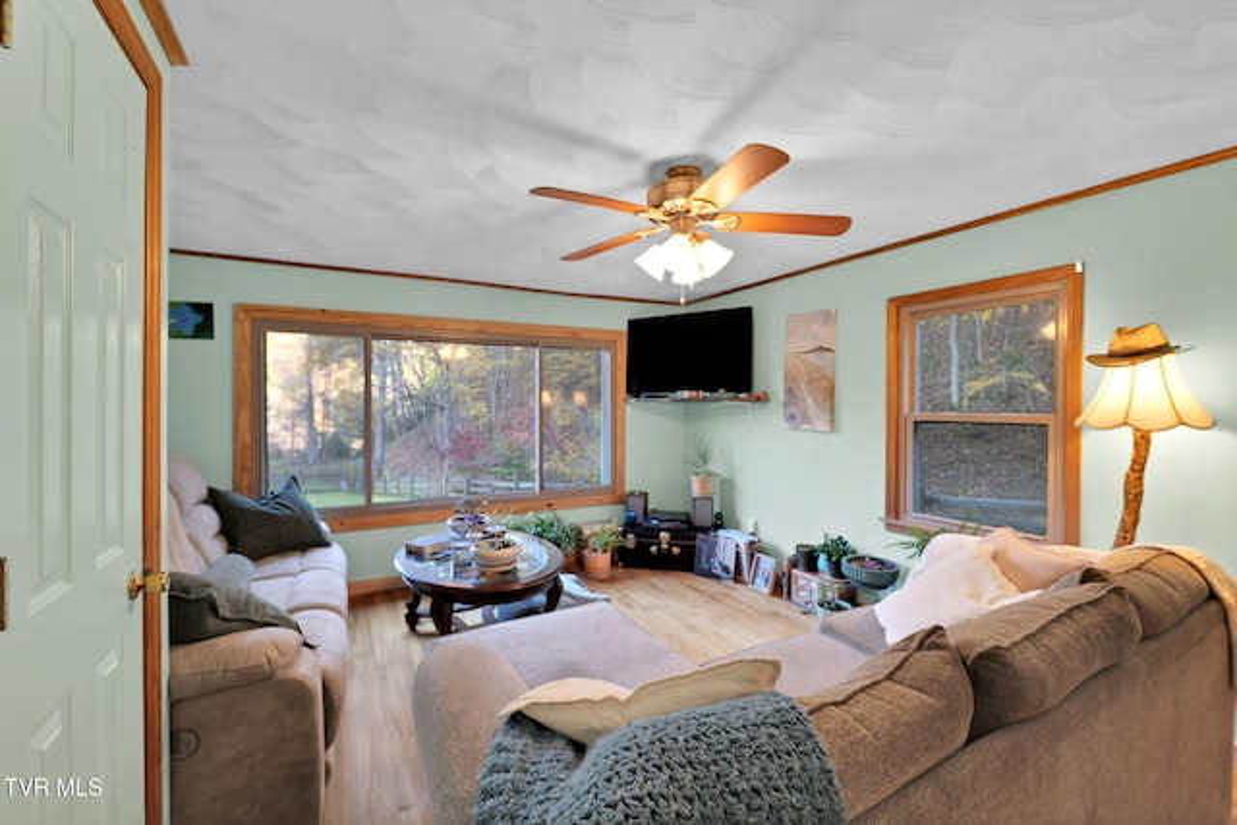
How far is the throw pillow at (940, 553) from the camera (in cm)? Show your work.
Edges: (906, 575), (982, 536)
Real span ~ 33.4 cm
Span in the image = sqrt((982 - 906)**2 + (575 - 536)**2) = 85 px
Focal length ~ 530 px
Distance = focal length * real span / span in the image = 530 * 33.4 / 85 = 208.3 cm
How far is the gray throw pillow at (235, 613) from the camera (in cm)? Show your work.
Edges: (168, 631), (298, 625)
Real span ~ 38.6 cm
Span in the image = sqrt((298 - 168)**2 + (631 - 625)**2) = 130 px
Distance = focal length * real span / span in the image = 530 * 38.6 / 130 = 157.4 cm
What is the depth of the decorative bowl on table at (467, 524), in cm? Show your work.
Edges: (445, 523), (489, 523)
Real span ~ 27.1 cm
Span in the image = 489 - 445 = 44 px
Distance = focal length * real span / span in the image = 530 * 27.1 / 44 = 326.4 cm
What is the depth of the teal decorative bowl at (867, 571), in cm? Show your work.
Edges: (841, 566), (898, 577)
Real span ~ 34.7 cm
Span in the image = sqrt((898 - 841)**2 + (577 - 566)**2) = 58 px
Distance = focal length * real span / span in the image = 530 * 34.7 / 58 = 317.1 cm
